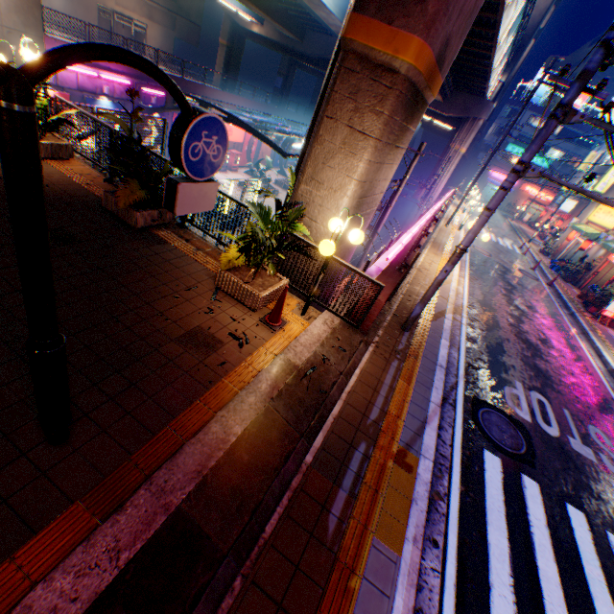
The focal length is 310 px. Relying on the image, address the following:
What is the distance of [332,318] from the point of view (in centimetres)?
667

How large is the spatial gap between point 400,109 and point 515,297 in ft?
41.7

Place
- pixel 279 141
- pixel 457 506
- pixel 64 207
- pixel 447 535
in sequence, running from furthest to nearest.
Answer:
pixel 279 141 → pixel 64 207 → pixel 457 506 → pixel 447 535

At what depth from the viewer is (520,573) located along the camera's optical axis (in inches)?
165

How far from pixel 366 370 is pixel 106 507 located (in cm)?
445

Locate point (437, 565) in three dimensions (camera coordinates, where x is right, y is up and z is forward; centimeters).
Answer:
(165, -327, 388)

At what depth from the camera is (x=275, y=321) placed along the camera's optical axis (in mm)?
5711

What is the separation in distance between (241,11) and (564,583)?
147 feet

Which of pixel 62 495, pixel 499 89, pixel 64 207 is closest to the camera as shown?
pixel 62 495

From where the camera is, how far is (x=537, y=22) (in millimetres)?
25766

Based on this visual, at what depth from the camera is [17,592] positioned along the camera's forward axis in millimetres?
2279

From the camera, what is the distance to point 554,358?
34.8 ft

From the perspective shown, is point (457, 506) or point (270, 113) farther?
point (270, 113)

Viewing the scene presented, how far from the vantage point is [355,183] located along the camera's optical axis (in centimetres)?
629

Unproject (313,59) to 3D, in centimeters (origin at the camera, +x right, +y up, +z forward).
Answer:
(71, 2811, 3494)

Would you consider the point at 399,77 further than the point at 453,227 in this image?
No

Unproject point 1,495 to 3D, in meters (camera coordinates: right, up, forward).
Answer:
(-2.65, -1.63, 2.66)

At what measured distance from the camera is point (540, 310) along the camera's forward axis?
1467 centimetres

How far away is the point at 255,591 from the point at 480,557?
125 inches

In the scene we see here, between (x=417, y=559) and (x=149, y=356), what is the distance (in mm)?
4271

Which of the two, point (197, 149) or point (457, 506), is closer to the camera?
point (197, 149)

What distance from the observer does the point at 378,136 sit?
5.82m

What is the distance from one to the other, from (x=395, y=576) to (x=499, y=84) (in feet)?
124
